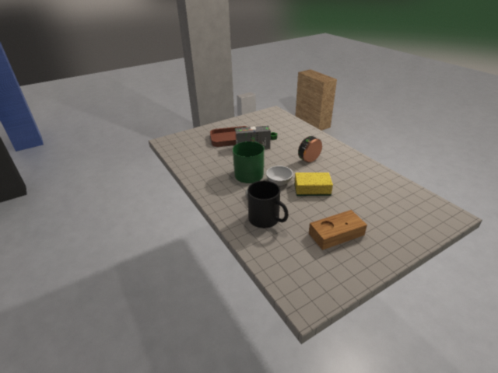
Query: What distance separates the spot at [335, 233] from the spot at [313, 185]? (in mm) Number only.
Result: 194
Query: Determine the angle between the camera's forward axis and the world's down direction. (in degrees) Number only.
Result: 54
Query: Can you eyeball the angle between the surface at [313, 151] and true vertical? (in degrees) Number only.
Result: 0
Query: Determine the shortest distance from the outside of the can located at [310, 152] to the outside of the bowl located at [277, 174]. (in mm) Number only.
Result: 81
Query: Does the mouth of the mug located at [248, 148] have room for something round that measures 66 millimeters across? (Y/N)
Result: Y
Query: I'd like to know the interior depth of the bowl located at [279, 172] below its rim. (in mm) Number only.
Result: 28
